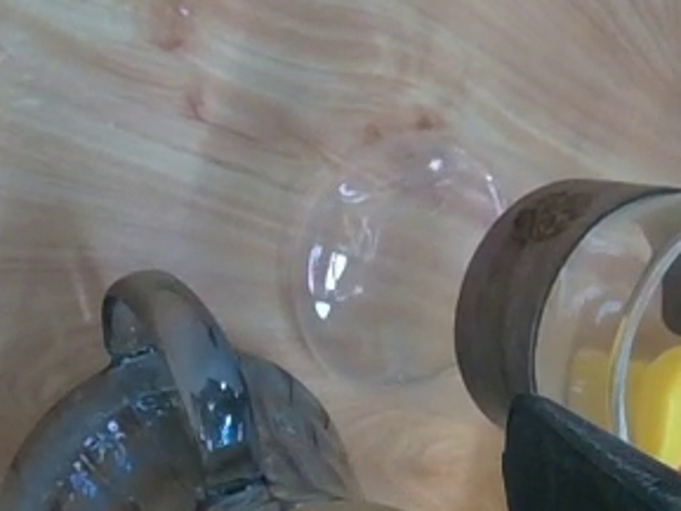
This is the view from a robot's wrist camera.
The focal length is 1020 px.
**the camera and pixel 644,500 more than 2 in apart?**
Yes

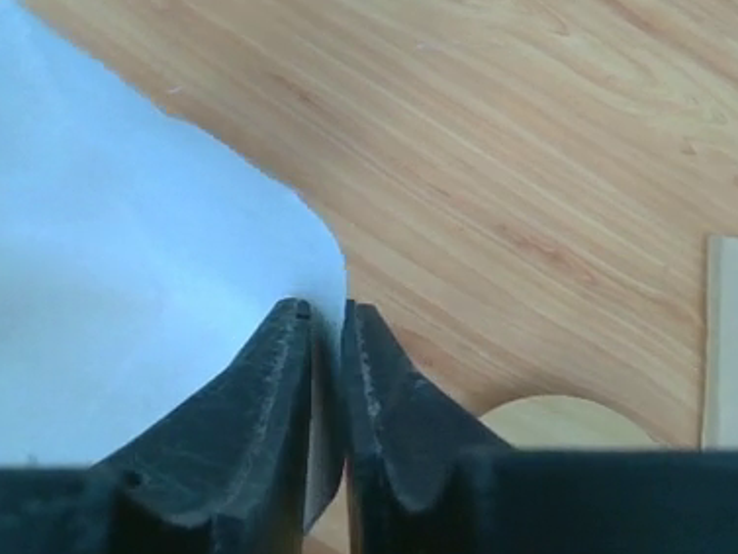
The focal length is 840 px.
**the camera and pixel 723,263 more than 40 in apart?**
No

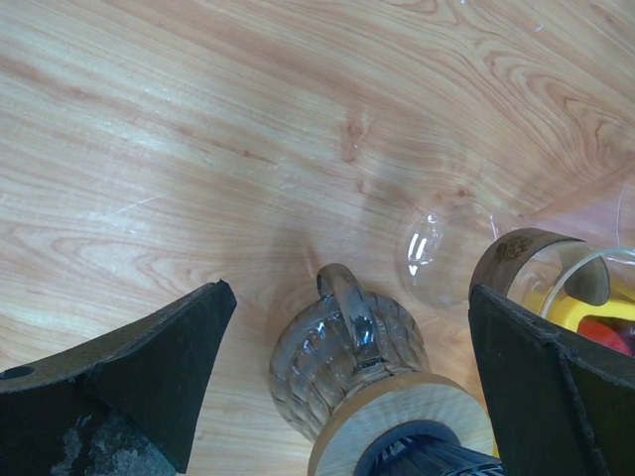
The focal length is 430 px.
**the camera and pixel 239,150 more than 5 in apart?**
Yes

